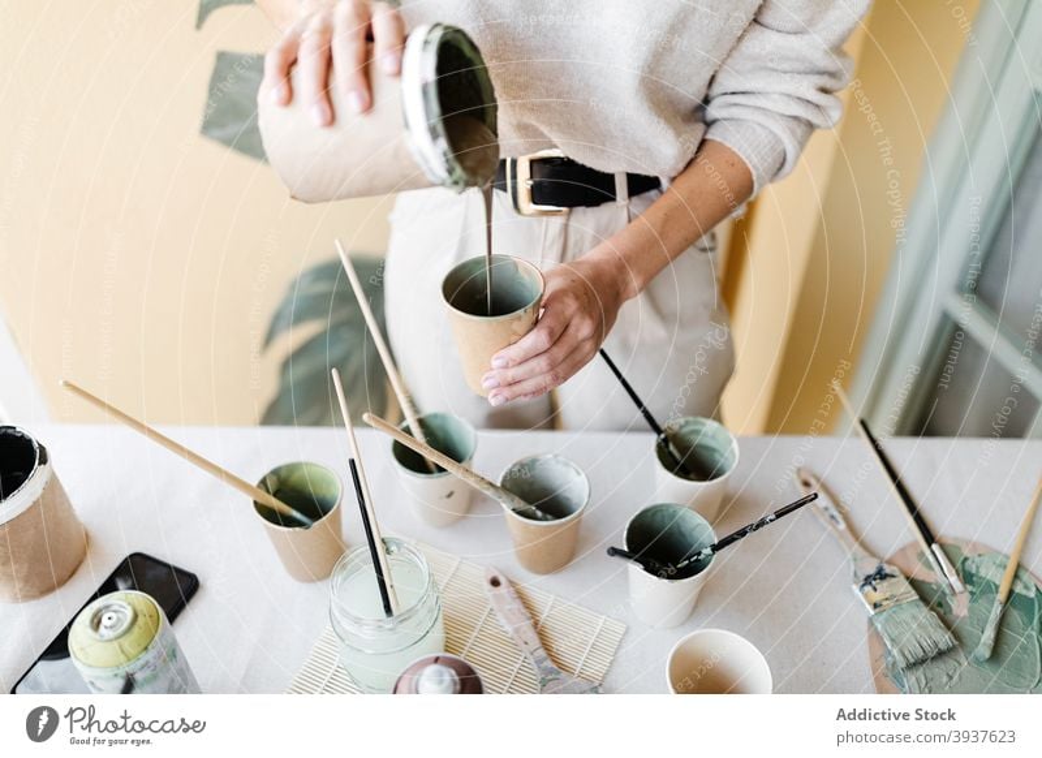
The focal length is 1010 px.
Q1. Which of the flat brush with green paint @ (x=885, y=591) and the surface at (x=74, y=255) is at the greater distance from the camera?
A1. The surface at (x=74, y=255)

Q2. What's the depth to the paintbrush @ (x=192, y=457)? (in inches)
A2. 26.9 inches

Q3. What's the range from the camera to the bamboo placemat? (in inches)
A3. 29.1 inches

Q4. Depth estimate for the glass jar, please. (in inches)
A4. 25.4 inches

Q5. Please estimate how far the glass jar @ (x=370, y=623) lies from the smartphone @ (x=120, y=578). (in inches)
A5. 9.3 inches

